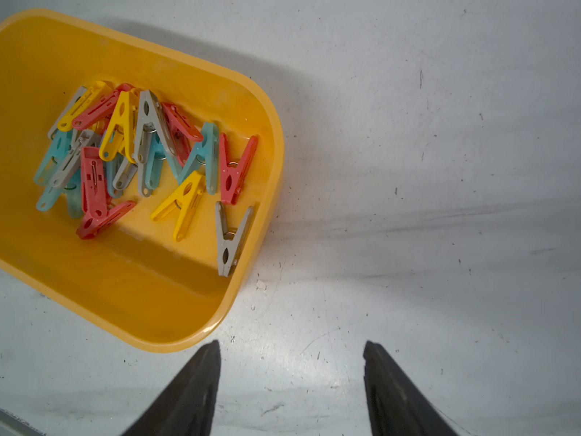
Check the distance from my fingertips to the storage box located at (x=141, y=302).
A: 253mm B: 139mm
B
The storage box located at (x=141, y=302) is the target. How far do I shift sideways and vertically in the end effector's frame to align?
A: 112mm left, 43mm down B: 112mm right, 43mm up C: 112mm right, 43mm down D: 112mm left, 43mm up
A
